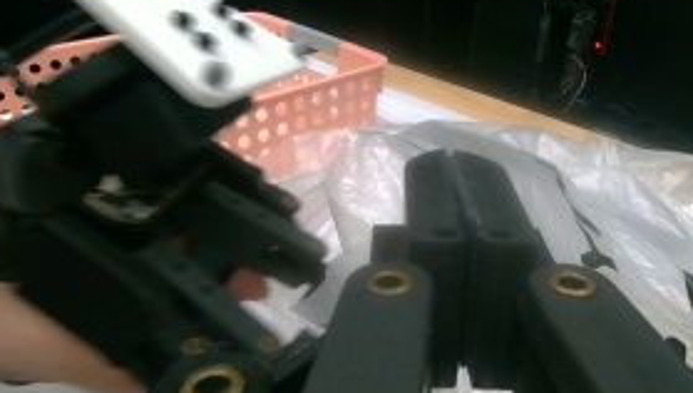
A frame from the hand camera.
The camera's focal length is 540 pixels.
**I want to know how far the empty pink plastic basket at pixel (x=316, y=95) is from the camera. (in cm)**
approx. 39 centimeters

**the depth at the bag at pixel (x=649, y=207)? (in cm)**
approx. 31 centimeters

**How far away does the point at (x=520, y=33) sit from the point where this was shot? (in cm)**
approx. 160 centimeters

